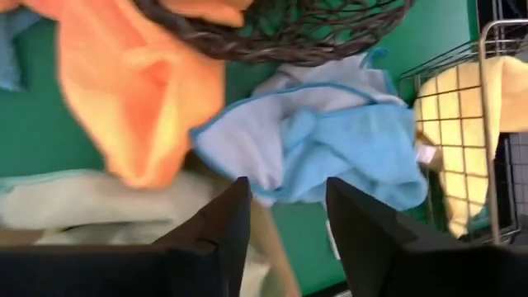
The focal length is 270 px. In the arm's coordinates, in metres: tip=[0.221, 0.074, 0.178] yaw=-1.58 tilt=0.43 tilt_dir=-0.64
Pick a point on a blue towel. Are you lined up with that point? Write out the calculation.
Blue towel: at (338, 148)
Where the gripper would land: (239, 167)
Error right in the picture ≈ 0.111 m
Error up in the picture ≈ 0.014 m
Picture right, in the arm's axes = (cos(yaw), sin(yaw)) = (cos(-1.58), sin(-1.58)) = (-0.009, -1.000)
Picture up, in the arm's axes = (-sin(yaw), cos(yaw)) = (1.000, -0.009)
Move = error right * picture right + error up * picture up = 0.111 * (-0.009, -1.000) + 0.014 * (1.000, -0.009) = (0.013, -0.111) m
Target = tip + move = (0.221, 0.074) + (0.013, -0.111) = (0.234, -0.037) m
Length of the move = sqrt(0.013^2 + (-0.111)^2) = 0.112 m
Lined up (within 0.02 m)? 0.112 >= 0.02, so no
